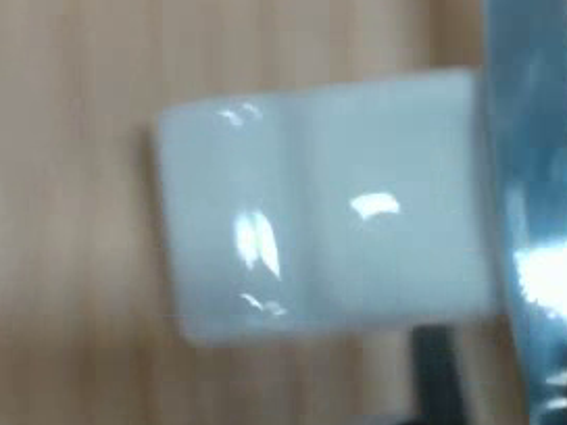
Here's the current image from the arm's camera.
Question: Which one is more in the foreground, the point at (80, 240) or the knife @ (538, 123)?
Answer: the knife @ (538, 123)

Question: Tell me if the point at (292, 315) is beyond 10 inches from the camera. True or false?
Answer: false

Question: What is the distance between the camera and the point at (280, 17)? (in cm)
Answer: roughly 24.2 centimetres

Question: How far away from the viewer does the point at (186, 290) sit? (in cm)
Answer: roughly 22.1 centimetres

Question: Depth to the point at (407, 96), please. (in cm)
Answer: roughly 21.4 centimetres

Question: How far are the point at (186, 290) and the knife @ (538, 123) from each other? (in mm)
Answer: roughly 68 millimetres

